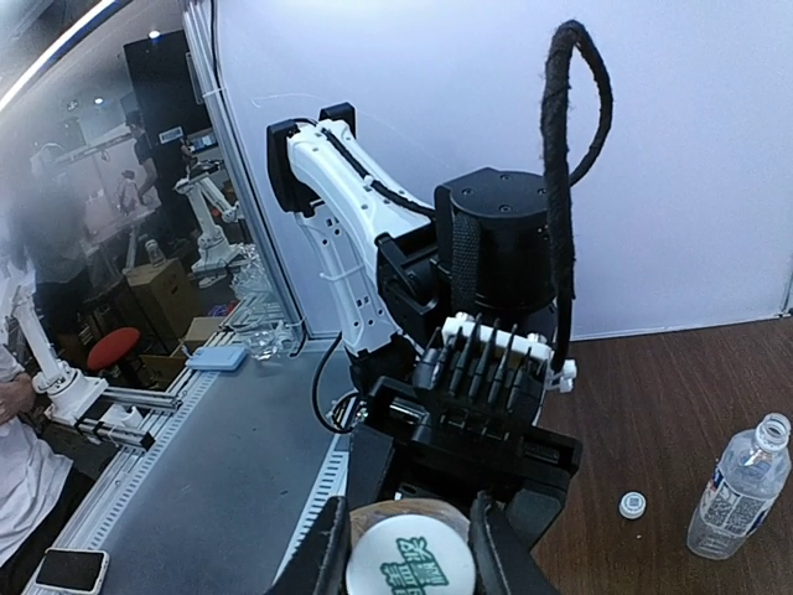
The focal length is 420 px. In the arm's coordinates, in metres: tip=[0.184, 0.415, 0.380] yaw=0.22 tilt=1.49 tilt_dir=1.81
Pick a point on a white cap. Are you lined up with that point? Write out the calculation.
White cap: at (409, 550)
Where the gripper would land if lowered straight down: (409, 520)
Offset right in the image ≈ 0.002 m
Offset up in the image ≈ -0.014 m
Image right, in the arm's axes = (cos(yaw), sin(yaw)) = (cos(0.22), sin(0.22)) = (0.976, 0.218)
Image up, in the arm's axes = (-sin(yaw), cos(yaw)) = (-0.218, 0.976)
Move = offset right · image right + offset up · image up = 0.002 · (0.976, 0.218) + (-0.014) · (-0.218, 0.976) = (0.005, -0.013) m
Target = tip + move = (0.184, 0.415) + (0.005, -0.013) = (0.189, 0.402) m
Length of the move = √(0.005² + (-0.013)²) = 0.014 m
Lined up (within 0.02 m)? 0.014 < 0.02, so yes
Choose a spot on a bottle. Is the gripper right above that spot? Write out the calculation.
Bottle: at (720, 533)
Where the gripper would land if lowered straight down: (409, 520)
Offset right in the image ≈ 0.249 m
Offset up in the image ≈ 0.081 m, after correcting for the viewing angle (in raw pixels, the point is below the landing spot)
Image right, in the arm's axes = (cos(yaw), sin(yaw)) = (cos(0.22), sin(0.22)) = (0.976, 0.218)
Image up, in the arm's axes = (-sin(yaw), cos(yaw)) = (-0.218, 0.976)
Move = offset right · image right + offset up · image up = 0.249 · (0.976, 0.218) + 0.081 · (-0.218, 0.976) = (0.225, 0.133) m
Target = tip + move = (0.184, 0.415) + (0.225, 0.133) = (0.409, 0.548) m
Length of the move = √(0.225² + 0.133²) = 0.261 m
Lined up (within 0.02 m)? 0.261 ≥ 0.02, so no
